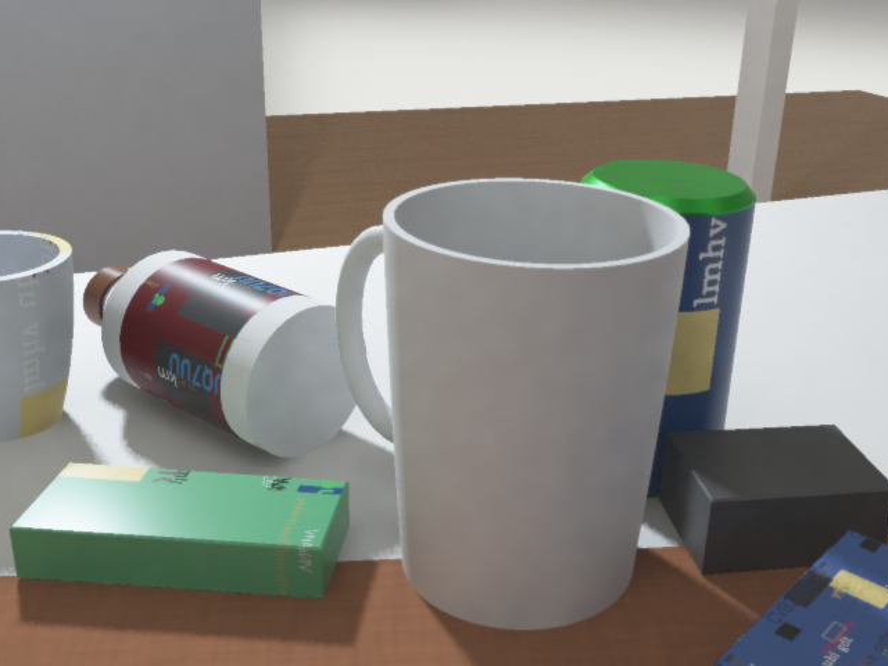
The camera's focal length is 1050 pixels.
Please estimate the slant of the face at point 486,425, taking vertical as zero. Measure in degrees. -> 3
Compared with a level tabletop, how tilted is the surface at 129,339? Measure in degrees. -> 79
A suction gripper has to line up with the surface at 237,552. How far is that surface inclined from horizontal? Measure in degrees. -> 90
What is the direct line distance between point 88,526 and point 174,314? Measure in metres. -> 0.11
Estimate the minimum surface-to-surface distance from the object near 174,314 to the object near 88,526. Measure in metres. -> 0.03
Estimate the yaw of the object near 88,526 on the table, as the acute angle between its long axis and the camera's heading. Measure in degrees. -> 84
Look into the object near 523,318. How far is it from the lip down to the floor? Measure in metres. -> 0.12
